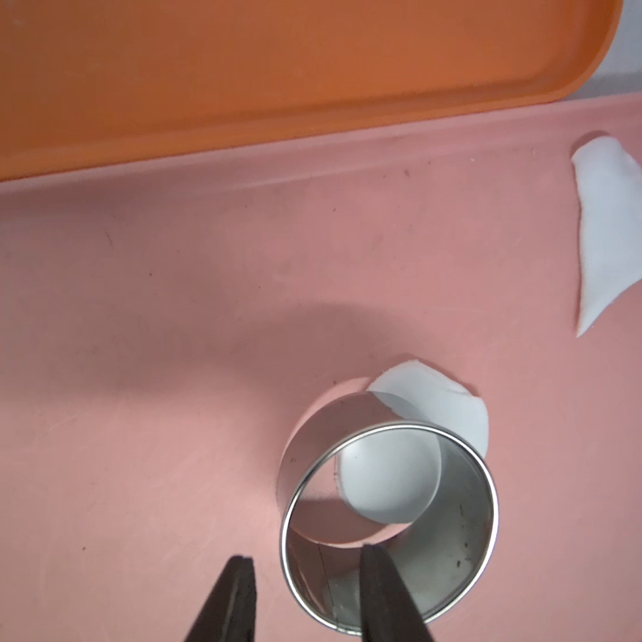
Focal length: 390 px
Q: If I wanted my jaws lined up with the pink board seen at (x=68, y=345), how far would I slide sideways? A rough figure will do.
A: Roughly 0.07 m left.
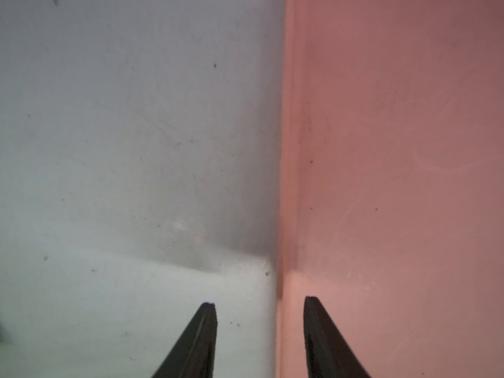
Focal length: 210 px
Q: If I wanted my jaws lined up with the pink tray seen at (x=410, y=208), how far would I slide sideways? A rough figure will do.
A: Roughly 0.08 m right.
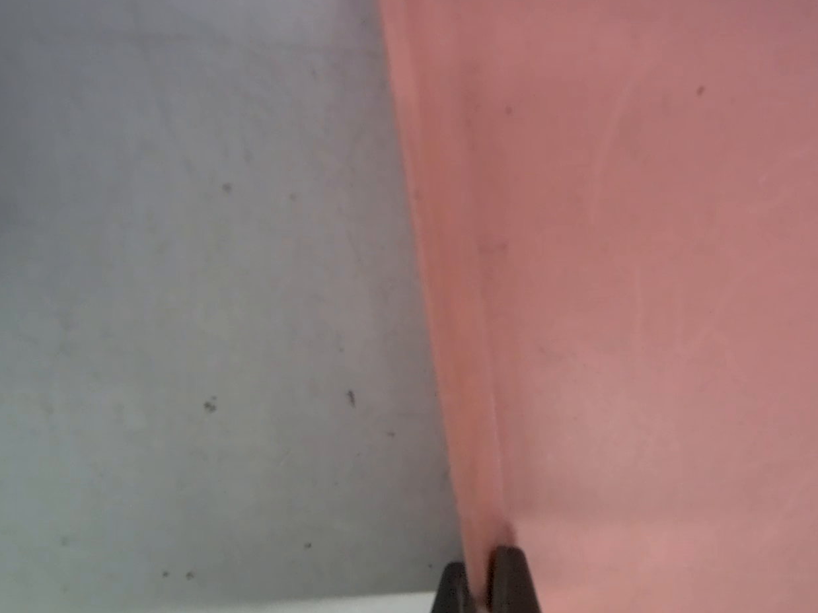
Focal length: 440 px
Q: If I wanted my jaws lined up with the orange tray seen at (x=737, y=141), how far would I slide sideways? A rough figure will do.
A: Roughly 0.05 m right.
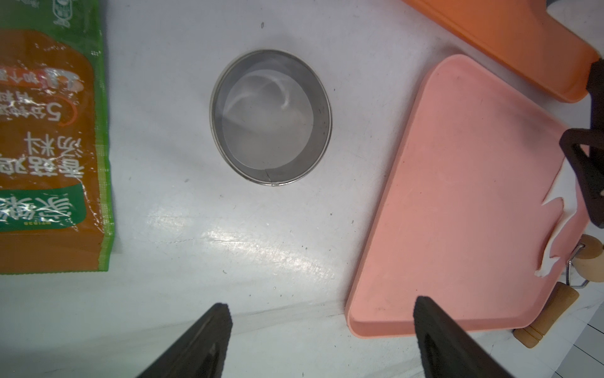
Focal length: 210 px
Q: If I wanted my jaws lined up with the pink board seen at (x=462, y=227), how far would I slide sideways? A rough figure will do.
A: Roughly 0.19 m right.
